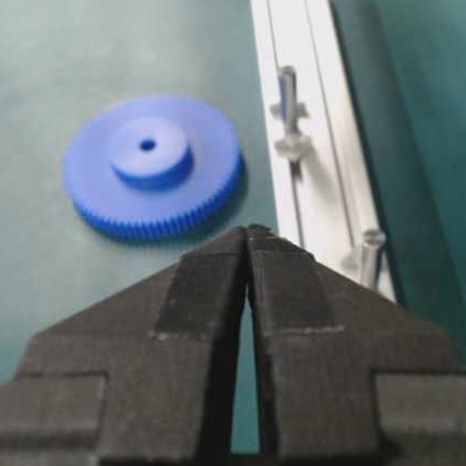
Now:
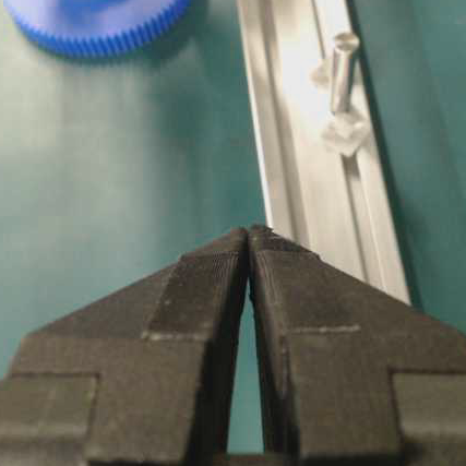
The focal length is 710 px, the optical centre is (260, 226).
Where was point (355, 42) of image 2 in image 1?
[382, 237]
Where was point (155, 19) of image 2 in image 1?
[200, 206]
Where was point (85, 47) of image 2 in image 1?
[137, 230]
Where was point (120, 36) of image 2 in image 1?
[168, 221]
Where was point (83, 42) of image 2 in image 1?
[135, 225]
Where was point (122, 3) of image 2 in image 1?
[172, 192]
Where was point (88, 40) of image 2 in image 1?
[140, 224]
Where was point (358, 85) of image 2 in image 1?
[385, 273]
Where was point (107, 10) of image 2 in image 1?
[158, 198]
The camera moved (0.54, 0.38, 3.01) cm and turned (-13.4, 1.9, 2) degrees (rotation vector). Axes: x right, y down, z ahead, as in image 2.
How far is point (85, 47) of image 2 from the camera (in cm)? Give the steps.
In image 1: (137, 230)
Lens distortion: small
Without the rotation = (137, 230) rotated by (13.4, -1.9, -2) degrees = (106, 66)
Parallax in x = 106 - 85 = 21 px
Pixels from centre = 106 - 260 = -154 px
Depth = (focal length * move right - pixels from centre * move ahead) / parallax = (710 * 0.54 - (-154) * 3.01) / 21 = (383.4 - (-463.54)) / 21 = 846.94 / 21 = 40.3 cm
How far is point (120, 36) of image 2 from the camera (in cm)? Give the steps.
In image 1: (168, 221)
Lens distortion: small
Without the rotation = (168, 221) rotated by (13.4, -1.9, -2) degrees = (138, 55)
Parallax in y = 55 - 36 = 19 px
Pixels from centre = 55 - 226 = -171 px
Depth = (focal length * move down - pixels from centre * move ahead) / parallax = (710 * 0.38 - (-171) * 3.01) / 19 = (269.8 - (-514.71)) / 19 = 784.51 / 19 = 41.3 cm
